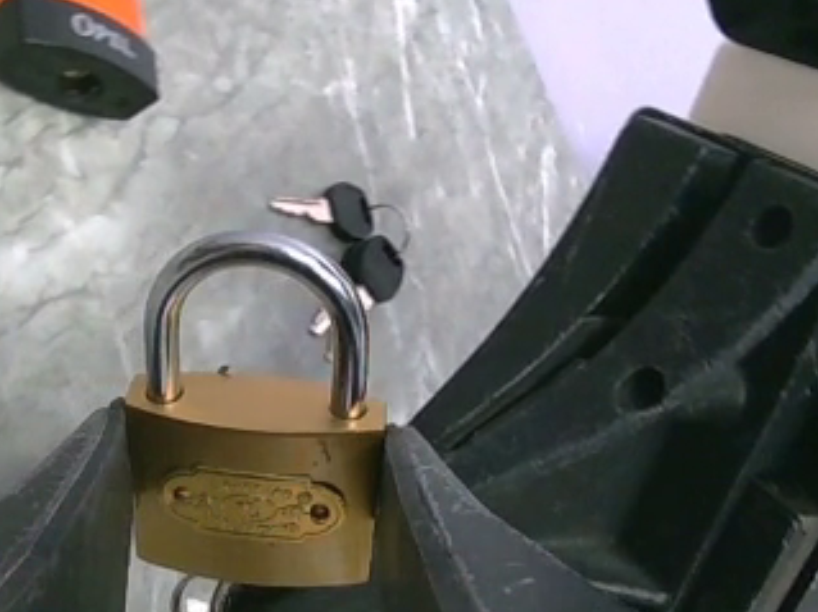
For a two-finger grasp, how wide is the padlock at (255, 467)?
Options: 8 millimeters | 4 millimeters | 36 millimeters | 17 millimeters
36 millimeters
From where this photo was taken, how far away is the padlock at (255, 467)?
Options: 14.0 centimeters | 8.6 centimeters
14.0 centimeters
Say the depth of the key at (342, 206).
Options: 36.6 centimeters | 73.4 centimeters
36.6 centimeters
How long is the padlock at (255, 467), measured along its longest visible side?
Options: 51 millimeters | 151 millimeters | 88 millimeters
51 millimeters
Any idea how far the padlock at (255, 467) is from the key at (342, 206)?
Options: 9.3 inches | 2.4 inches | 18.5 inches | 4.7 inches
9.3 inches
